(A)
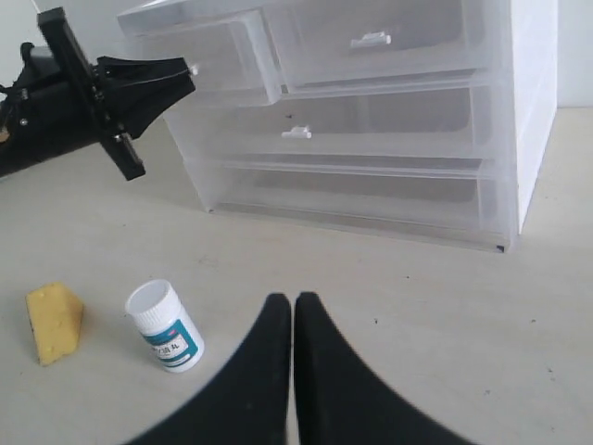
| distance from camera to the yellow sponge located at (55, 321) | 43 cm. |
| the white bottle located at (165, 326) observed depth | 34 cm. |
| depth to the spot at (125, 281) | 50 cm. |
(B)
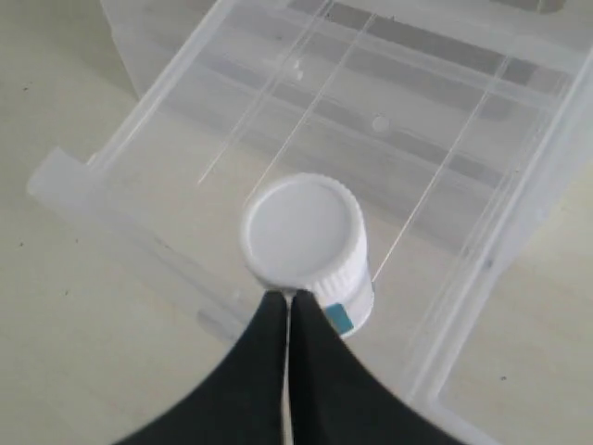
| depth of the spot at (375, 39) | 25 cm. |
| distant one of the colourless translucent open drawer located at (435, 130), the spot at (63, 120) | The spot at (63, 120). |
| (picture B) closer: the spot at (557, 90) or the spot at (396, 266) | The spot at (557, 90). |
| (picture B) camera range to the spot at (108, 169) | 40 cm. |
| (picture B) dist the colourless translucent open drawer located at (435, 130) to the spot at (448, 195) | 5 cm. |
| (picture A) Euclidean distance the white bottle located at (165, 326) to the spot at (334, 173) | 20 cm. |
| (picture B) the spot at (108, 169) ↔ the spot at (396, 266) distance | 26 cm. |
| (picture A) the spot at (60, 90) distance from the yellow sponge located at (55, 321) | 23 cm. |
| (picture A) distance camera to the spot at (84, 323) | 46 cm. |
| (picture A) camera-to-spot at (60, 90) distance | 33 cm. |
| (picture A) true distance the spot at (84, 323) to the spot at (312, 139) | 29 cm. |
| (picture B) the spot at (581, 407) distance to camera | 26 cm. |
